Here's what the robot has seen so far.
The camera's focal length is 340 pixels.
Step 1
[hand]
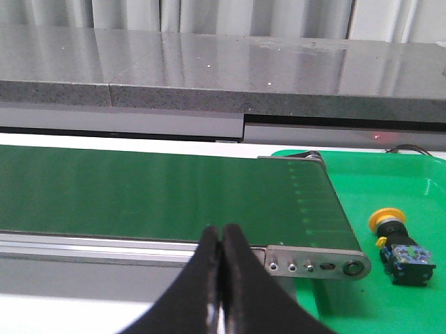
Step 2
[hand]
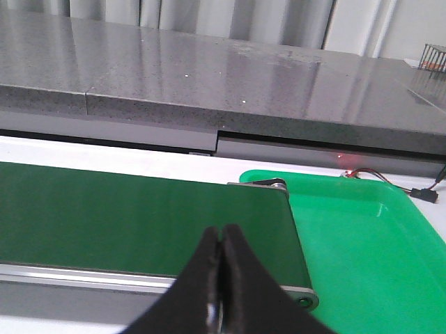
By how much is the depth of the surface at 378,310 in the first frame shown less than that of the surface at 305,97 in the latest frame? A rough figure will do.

384 mm

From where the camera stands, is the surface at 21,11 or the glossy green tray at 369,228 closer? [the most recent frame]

The glossy green tray at 369,228

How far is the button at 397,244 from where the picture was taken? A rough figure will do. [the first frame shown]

336 mm

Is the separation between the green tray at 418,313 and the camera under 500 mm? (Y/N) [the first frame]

Y

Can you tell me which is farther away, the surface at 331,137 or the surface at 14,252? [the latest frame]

The surface at 331,137

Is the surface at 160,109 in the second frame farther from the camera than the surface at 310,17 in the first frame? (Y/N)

N

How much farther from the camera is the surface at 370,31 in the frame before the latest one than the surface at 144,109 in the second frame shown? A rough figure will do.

539 mm

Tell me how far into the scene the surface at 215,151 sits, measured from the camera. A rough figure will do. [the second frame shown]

633 mm

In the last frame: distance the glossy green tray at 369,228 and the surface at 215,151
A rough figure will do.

285 mm

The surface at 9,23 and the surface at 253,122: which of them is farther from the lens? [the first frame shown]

The surface at 9,23

